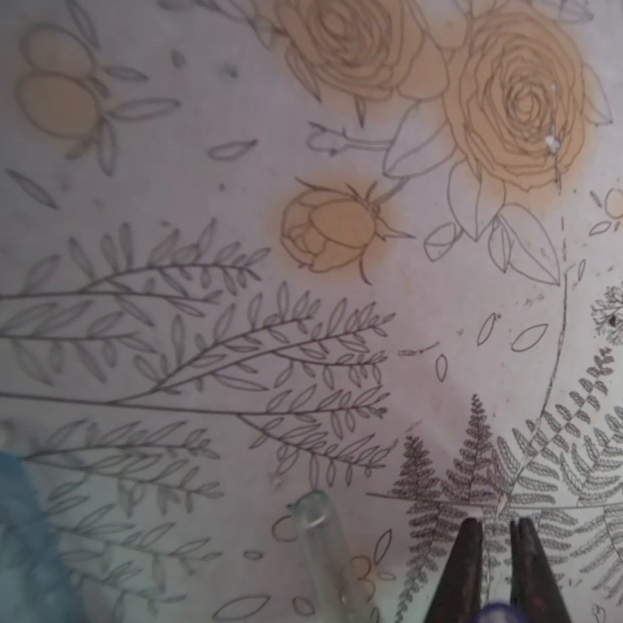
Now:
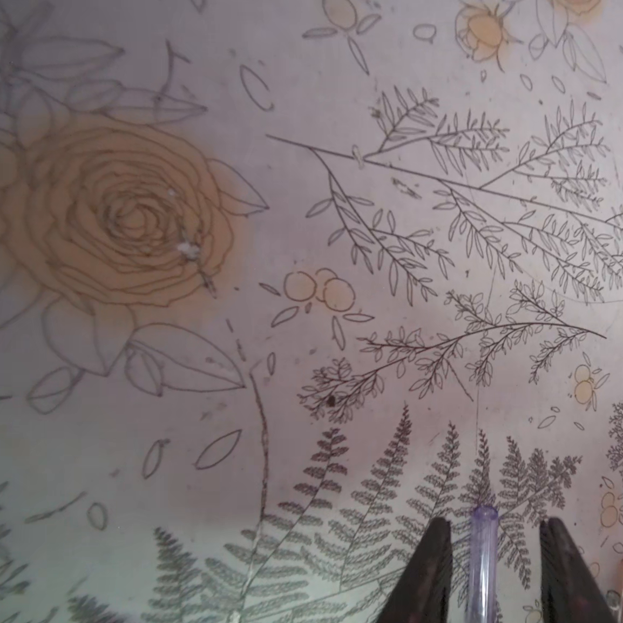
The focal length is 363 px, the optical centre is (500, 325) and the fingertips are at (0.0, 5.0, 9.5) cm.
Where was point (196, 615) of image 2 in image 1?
[480, 487]
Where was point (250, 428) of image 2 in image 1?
[554, 326]
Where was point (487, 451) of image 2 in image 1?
out of view
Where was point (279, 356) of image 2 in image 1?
[587, 264]
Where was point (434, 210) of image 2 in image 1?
out of view
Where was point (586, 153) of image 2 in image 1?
out of view
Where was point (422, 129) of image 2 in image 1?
out of view
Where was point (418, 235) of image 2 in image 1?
out of view
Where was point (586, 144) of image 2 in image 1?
out of view
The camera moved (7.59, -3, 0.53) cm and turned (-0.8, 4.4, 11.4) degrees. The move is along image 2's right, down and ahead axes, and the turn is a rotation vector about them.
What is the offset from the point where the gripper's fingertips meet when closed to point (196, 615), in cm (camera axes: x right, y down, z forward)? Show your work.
Match in image 1: (480, 487)
Lens distortion: small
Corrected for the turn = (480, 487) rotated by (0.8, -4.4, -11.4) degrees = (484, 485)
Parallax in x = 484 - 196 = 288 px
Pixels from centre = 484 - 500 = -16 px
Depth = (focal length * move right - pixels from centre * move ahead) / parallax = (363 * 7.59 - (-16) * 0.53) / 288 = (2755.17 - (-8.48)) / 288 = 2763.65 / 288 = 9.6 cm
Right of the camera ≈ -8.1 cm
Down from the camera ≈ 7.2 cm
Offset = (right, down, depth) - fingertips = (-8.1, 7.2, 9.6) - (0.0, 5.0, 9.5) = (-8.1, 2.2, 0.1) cm
Is that point where the fingertips would close? no
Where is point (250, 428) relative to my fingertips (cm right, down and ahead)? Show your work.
Match in image 1: (554, 326)
Lens distortion: small
Corrected for the turn = (554, 326) rotated by (0.8, -4.4, -11.4) degrees = (525, 313)
Parallax in x = 525 - 250 = 275 px
Pixels from centre = 525 - 500 = 25 px
Depth = (focal length * move right - pixels from centre * move ahead) / parallax = (363 * 7.59 - 25 * 0.53) / 275 = (2755.17 - 13.25) / 275 = 2741.92 / 275 = 10.0 cm
Right of the camera = (x - centre x) * depth / focal length = (250 - 500) * 10.0 / 363 = -6.9 cm
Down from the camera = (y - centre y) * depth / focal length = (428 - 325) * 10.0 / 363 = 2.8 cm
Offset = (right, down, depth) - fingertips = (-6.9, 2.8, 10.0) - (0.0, 5.0, 9.5) = (-6.9, -2.2, 0.5) cm
Is that point where the fingertips would close? no
